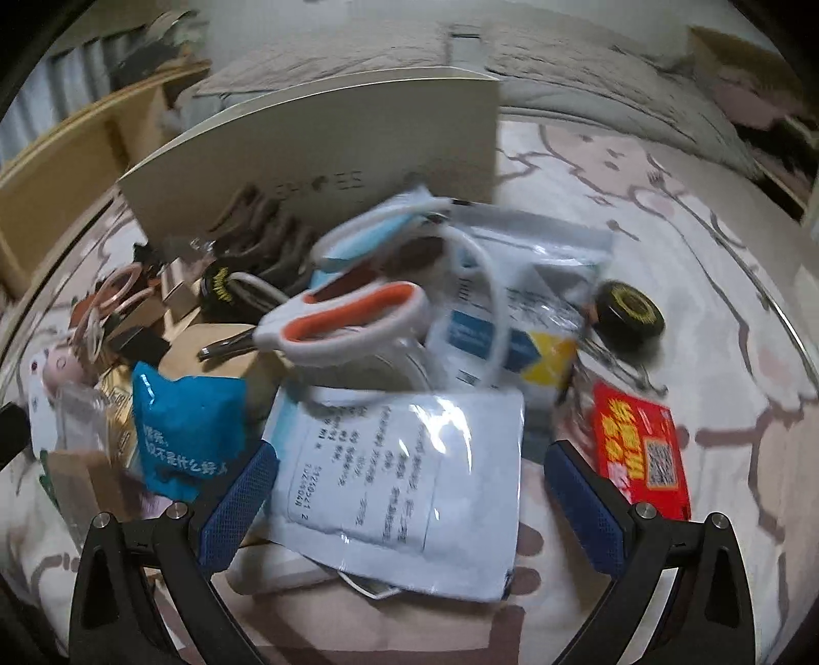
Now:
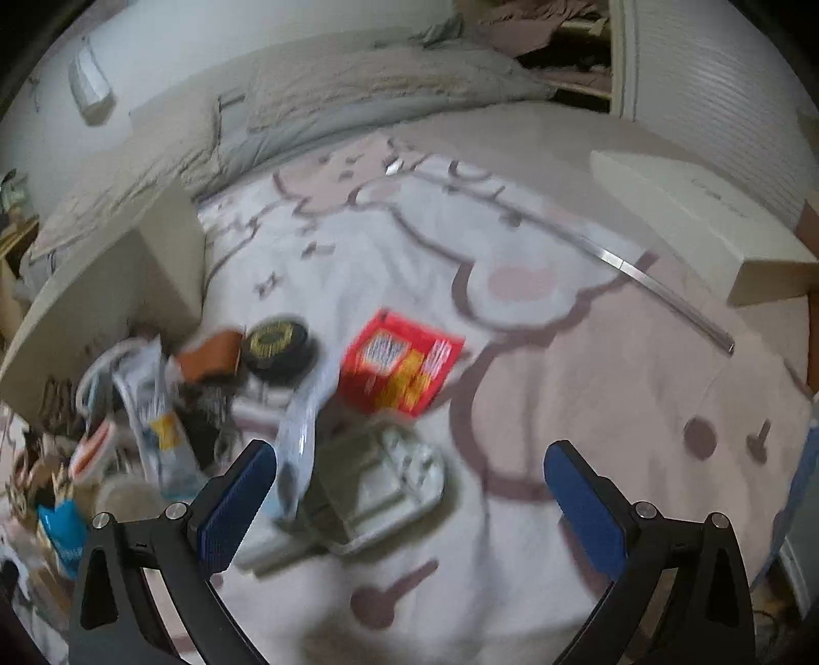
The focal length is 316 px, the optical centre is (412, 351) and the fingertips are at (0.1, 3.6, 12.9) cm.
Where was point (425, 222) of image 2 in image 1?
[706, 262]
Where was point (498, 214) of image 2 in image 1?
[755, 290]
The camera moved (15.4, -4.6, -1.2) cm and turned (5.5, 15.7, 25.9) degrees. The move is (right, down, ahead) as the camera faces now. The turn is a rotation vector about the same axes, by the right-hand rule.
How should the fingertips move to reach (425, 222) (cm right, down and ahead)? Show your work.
Same point in image 1: (706, 262)
Lens distortion: too large to triangulate
Estimated depth ≈ 28.8 cm
Right of the camera ≈ 1.3 cm
Down from the camera ≈ -12.5 cm
From the fingertips = (right, down, depth) − fingertips = (1.3, -12.5, 28.8) − (0.1, 3.6, 12.9) = (1.2, -16.1, 15.9) cm
If I closed now, would that point be between the fingertips? no
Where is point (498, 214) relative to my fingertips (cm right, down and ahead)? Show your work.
Same point in image 1: (755, 290)
Lens distortion: too large to triangulate
Estimated depth ≈ 27.7 cm
Right of the camera ≈ 8.4 cm
Down from the camera ≈ -13.2 cm
From the fingertips = (right, down, depth) − fingertips = (8.4, -13.2, 27.7) − (0.1, 3.6, 12.9) = (8.3, -16.8, 14.8) cm
If I closed now, would that point be between the fingertips? no
